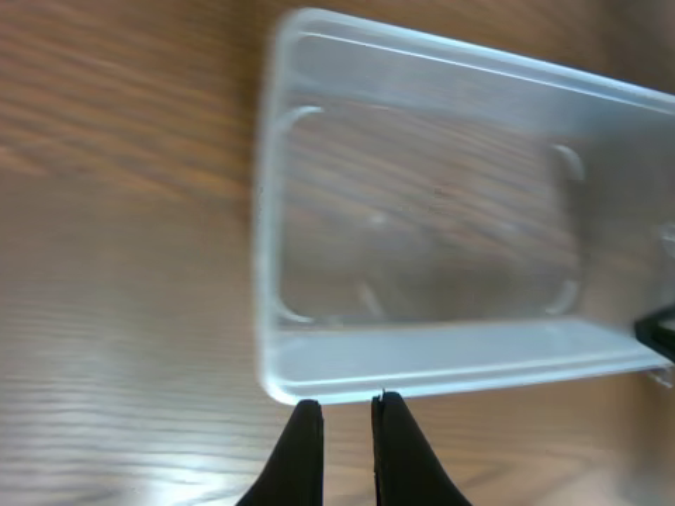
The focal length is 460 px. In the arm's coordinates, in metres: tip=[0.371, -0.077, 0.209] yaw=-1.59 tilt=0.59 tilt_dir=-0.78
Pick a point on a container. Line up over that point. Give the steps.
Container: at (483, 174)
Going straight down, the gripper lands at: (225, 292)
Gap right in the image ~ 0.198 m
Gap up in the image ~ 0.086 m
Image right, in the arm's axes = (cos(yaw), sin(yaw)) = (cos(-1.59), sin(-1.59)) = (-0.019, -1.000)
Image up, in the arm's axes = (-sin(yaw), cos(yaw)) = (1.000, -0.019)
Move = gap right * image right + gap up * image up = 0.198 * (-0.019, -1.000) + 0.086 * (1.000, -0.019) = (0.082, -0.200) m
New position = tip + move = (0.371, -0.077) + (0.082, -0.200) = (0.453, -0.277) m
Length of the move = sqrt(0.082**2 + (-0.200)**2) = 0.216 m
Lined up before moving (within 0.02 m)? 0.216 >= 0.02, so no
